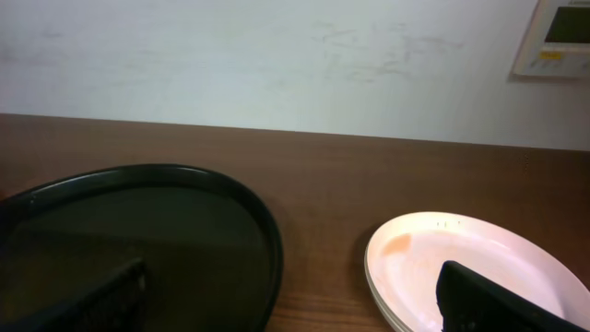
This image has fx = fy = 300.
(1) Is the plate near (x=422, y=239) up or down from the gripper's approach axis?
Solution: down
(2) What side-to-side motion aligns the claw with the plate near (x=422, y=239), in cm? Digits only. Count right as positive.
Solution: 14.9
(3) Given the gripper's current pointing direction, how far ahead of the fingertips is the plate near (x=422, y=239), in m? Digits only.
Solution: 0.207
